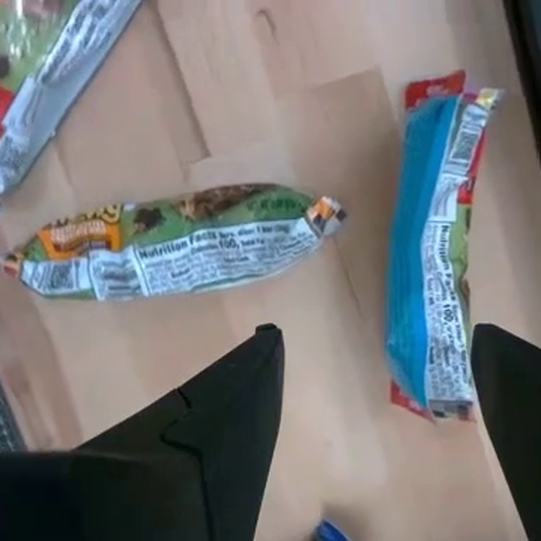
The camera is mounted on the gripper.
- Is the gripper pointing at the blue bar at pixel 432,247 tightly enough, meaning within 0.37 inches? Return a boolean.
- False
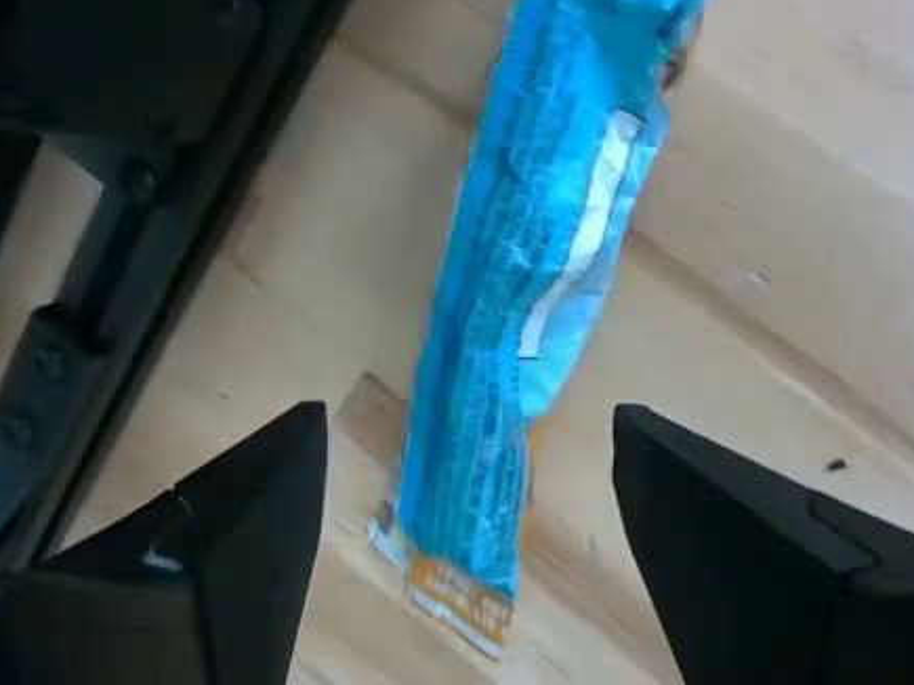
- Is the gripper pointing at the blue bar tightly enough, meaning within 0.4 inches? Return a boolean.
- False
